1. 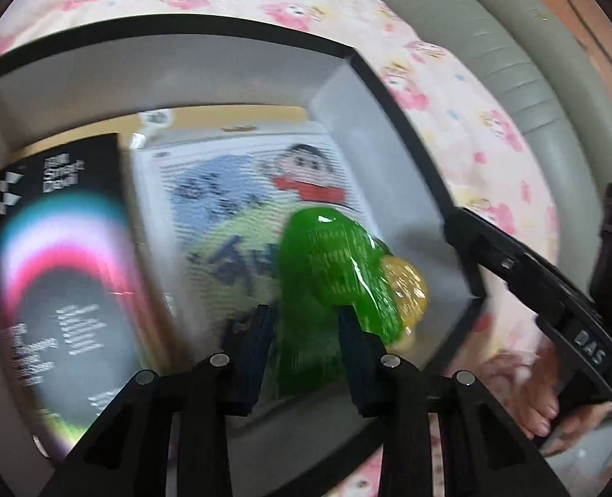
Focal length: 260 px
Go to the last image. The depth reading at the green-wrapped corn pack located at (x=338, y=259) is 12.9 cm.
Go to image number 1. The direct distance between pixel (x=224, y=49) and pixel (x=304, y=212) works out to 13.0 cm.
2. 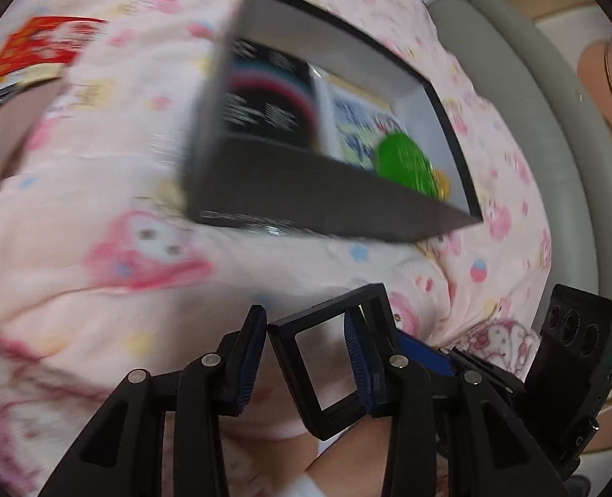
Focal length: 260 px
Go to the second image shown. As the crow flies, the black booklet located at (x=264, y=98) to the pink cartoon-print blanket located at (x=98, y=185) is 15.1 cm.
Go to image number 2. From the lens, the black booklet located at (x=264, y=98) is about 19.2 cm away.
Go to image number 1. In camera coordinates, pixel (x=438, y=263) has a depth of 18.1 cm.
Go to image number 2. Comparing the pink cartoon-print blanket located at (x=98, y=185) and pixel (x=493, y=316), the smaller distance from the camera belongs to the pink cartoon-print blanket located at (x=98, y=185).
